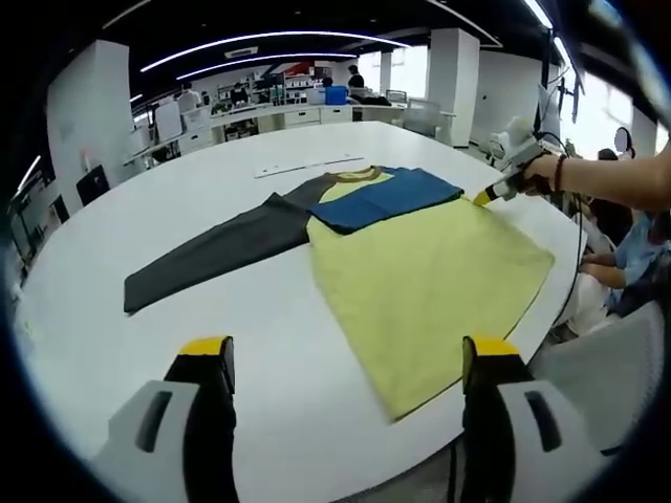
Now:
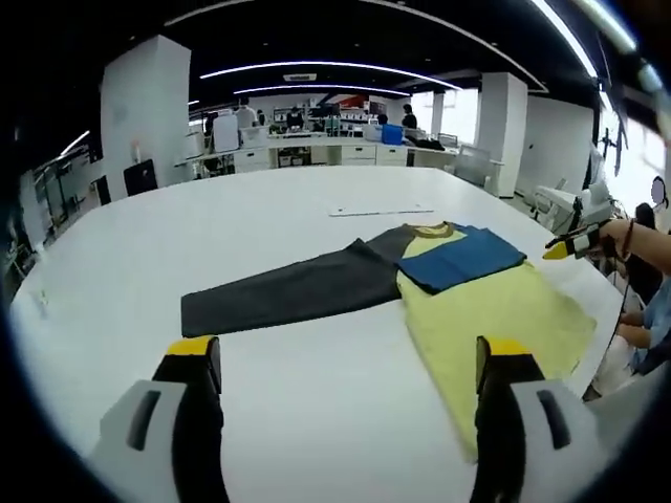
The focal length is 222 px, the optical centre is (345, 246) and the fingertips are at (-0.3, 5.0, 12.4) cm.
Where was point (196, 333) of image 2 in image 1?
[135, 307]
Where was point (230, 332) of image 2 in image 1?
[161, 298]
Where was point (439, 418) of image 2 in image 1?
[352, 368]
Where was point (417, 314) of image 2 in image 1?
[324, 255]
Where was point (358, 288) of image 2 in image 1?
[269, 238]
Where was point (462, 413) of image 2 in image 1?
[373, 360]
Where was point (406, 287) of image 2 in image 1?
[314, 230]
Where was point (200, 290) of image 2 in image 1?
[139, 269]
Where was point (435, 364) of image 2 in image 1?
[342, 305]
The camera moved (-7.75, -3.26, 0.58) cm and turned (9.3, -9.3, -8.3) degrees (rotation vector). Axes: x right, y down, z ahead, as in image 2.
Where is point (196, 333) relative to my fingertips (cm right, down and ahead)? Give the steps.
In image 1: (135, 307)
Lens distortion: too large to triangulate
Depth by eye ≈ 21.5 cm
Right of the camera ≈ -18.7 cm
Down from the camera ≈ 10.8 cm
Offset = (right, down, depth) - fingertips = (-18.7, 10.8, 21.5) - (-0.3, 5.0, 12.4) = (-18.4, 5.8, 9.1) cm
If I closed now, would that point be between the fingertips? no
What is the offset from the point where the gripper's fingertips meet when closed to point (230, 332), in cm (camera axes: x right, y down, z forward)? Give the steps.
In image 1: (161, 298)
Lens distortion: too large to triangulate
Depth by eye ≈ 22.9 cm
Right of the camera ≈ -14.1 cm
Down from the camera ≈ 10.5 cm
Offset = (right, down, depth) - fingertips = (-14.1, 10.5, 22.9) - (-0.3, 5.0, 12.4) = (-13.8, 5.5, 10.5) cm
If I closed now, would that point be between the fingertips? no
